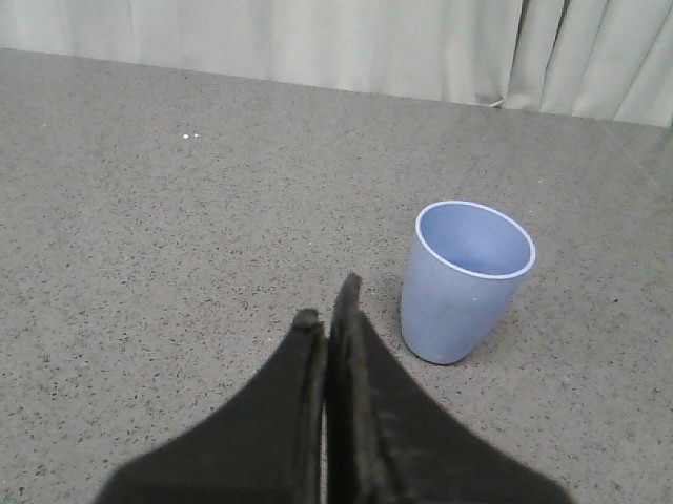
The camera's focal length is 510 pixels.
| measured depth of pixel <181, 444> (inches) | 2.5 |
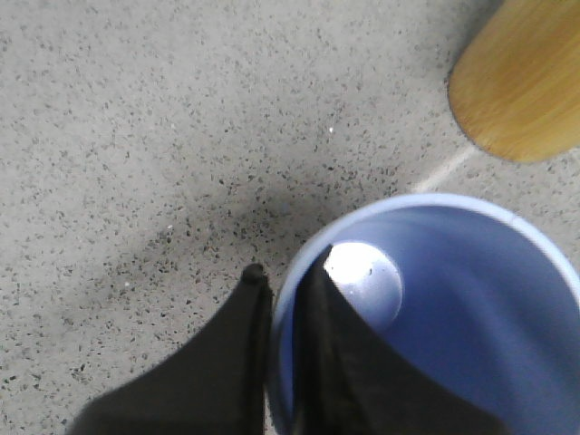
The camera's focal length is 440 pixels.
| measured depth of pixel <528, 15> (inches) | 7.2 |
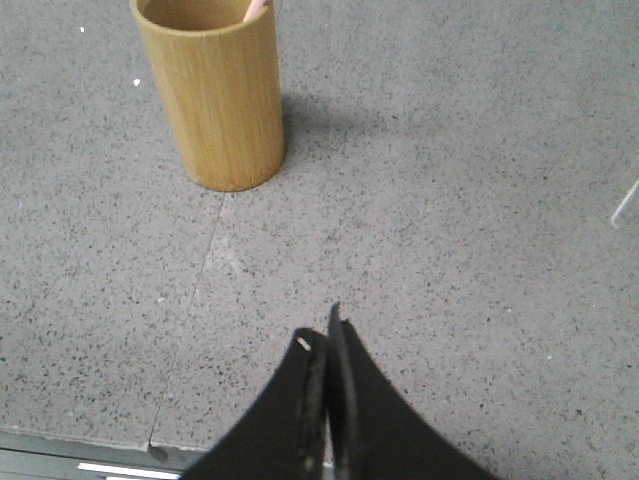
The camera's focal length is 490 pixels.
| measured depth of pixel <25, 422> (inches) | 10.8 |
